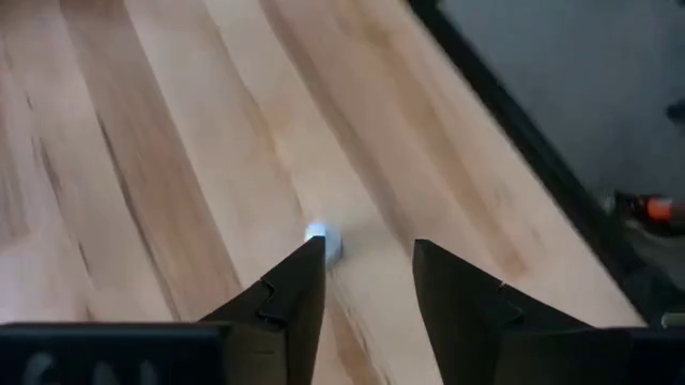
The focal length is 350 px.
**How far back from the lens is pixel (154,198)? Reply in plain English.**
Pixel (154,198) sits 20.8 centimeters from the camera.

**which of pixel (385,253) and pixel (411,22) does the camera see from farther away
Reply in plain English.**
Of pixel (385,253) and pixel (411,22), the one sitting further away is pixel (411,22).

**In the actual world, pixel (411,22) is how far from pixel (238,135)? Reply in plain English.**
The real-world distance between pixel (411,22) and pixel (238,135) is approximately 14.6 centimeters.

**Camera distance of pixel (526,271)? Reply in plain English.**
From the lens, pixel (526,271) is about 19.0 centimeters away.

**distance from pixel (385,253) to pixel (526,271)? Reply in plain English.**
Measured point to point, pixel (385,253) and pixel (526,271) are 7.8 centimeters apart.

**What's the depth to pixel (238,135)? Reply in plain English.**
The range from the camera to pixel (238,135) is 22.0 centimeters.

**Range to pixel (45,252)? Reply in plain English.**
In camera coordinates, pixel (45,252) has a depth of 19.8 centimeters.

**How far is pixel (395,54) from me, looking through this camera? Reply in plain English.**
The distance between the camera and pixel (395,54) comes out to 23.8 centimeters.

